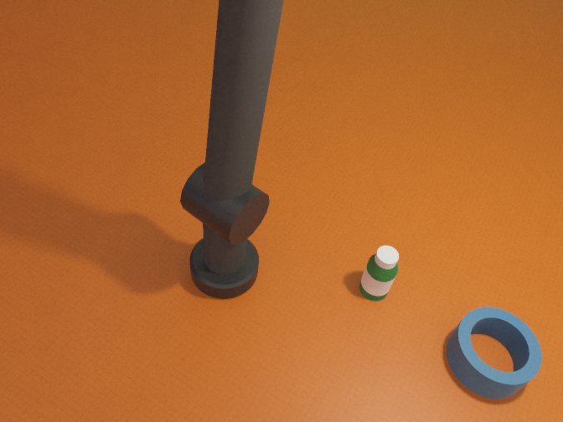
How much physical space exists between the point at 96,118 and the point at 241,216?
0.481 m

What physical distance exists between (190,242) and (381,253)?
288 millimetres

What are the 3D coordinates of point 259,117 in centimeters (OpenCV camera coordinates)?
(-2.3, -9.7, 54.4)

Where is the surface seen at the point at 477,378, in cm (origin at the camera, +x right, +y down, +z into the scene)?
(24.8, 21.1, 66.2)

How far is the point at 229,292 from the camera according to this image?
0.725m

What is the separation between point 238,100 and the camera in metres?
0.515

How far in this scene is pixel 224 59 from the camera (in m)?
0.491

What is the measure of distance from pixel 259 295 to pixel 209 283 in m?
0.078

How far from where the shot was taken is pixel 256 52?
0.482 metres

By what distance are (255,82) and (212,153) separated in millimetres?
105

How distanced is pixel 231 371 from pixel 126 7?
90.4 centimetres

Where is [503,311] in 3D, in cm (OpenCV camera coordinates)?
(30.1, 13.6, 71.3)

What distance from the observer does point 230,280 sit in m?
0.721

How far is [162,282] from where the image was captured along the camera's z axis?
74.9 centimetres

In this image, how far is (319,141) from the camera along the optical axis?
0.970 meters

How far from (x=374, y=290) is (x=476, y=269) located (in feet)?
0.618

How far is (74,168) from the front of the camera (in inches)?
34.33

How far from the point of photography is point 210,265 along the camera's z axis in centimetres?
71.9
